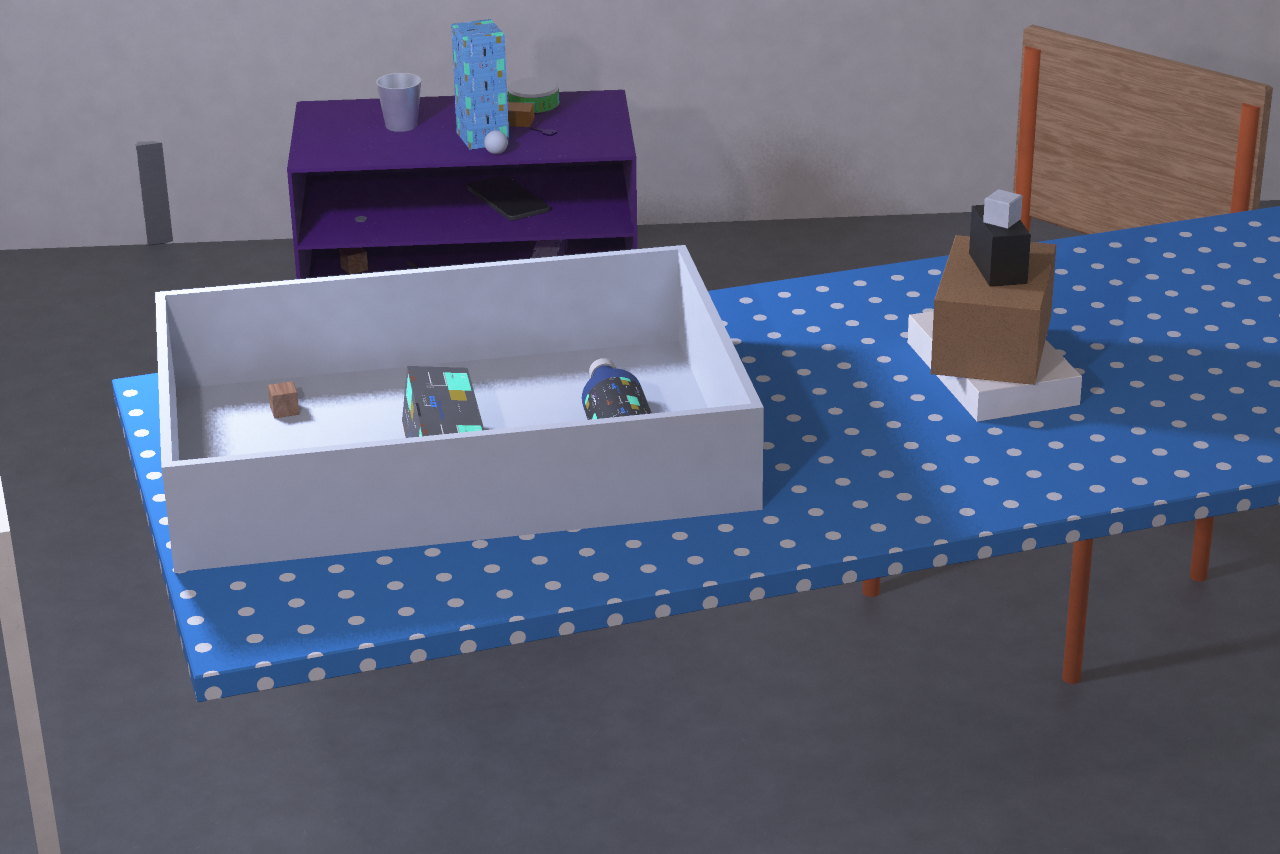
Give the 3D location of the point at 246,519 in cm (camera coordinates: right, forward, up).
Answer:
(-38.9, 246.9, -9.2)

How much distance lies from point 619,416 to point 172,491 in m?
0.474

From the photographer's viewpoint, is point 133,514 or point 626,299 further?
point 133,514

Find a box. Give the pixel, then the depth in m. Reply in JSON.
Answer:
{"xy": [999, 250], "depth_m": 2.713}

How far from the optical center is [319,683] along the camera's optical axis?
383.0cm

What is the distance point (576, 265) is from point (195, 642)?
0.700 metres

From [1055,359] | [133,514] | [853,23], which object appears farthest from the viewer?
[853,23]

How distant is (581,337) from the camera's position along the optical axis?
288.2cm

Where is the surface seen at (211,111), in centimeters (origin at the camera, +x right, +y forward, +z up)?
(-88.0, 512.4, 64.8)

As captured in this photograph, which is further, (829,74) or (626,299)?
(829,74)

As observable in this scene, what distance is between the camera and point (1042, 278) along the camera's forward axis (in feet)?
9.025

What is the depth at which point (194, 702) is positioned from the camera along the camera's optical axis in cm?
379.0

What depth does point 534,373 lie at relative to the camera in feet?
9.319

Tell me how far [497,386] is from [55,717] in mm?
1284

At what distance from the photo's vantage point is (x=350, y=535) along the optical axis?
2500mm

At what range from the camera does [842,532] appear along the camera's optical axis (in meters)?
2.534

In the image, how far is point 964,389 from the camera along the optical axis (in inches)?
108.41

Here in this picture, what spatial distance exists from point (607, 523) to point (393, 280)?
0.441 m
